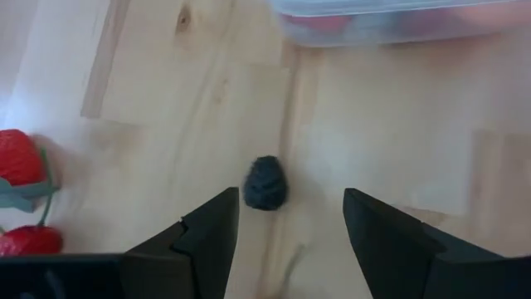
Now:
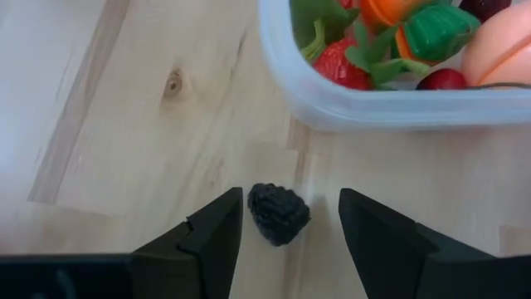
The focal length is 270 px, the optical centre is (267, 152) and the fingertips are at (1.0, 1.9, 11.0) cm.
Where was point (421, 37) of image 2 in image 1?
out of view
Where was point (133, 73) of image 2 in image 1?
[151, 12]
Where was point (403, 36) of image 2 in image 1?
out of view
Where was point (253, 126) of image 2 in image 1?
[251, 50]
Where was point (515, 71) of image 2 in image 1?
out of view
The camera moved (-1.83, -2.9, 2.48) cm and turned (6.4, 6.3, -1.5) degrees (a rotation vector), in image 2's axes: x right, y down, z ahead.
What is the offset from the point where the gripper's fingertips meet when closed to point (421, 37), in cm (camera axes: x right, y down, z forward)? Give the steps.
Same point in image 1: out of view, so can't triangulate
Estimated depth ≈ 11.4 cm
Right of the camera = (x - centre x) * depth / focal length = (421 - 267) * 11.4 / 270 = 6.5 cm
Down from the camera = (y - centre y) * depth / focal length = (37 - 152) * 11.4 / 270 = -4.9 cm
Offset = (right, down, depth) - fingertips = (6.5, -4.9, 11.4) - (1.0, 1.9, 11.0) = (5.5, -6.8, 0.4) cm
Would the fingertips close on that exact spot? no
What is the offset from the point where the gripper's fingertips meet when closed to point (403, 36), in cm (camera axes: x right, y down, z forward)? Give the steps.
Same point in image 1: out of view, so can't triangulate
Estimated depth ≈ 11.7 cm
Right of the camera = (x - centre x) * depth / focal length = (403 - 267) * 11.7 / 270 = 5.9 cm
Down from the camera = (y - centre y) * depth / focal length = (36 - 152) * 11.7 / 270 = -5.0 cm
Offset = (right, down, depth) - fingertips = (5.9, -5.0, 11.7) - (1.0, 1.9, 11.0) = (4.9, -6.9, 0.7) cm
Would the fingertips close on that exact spot? no
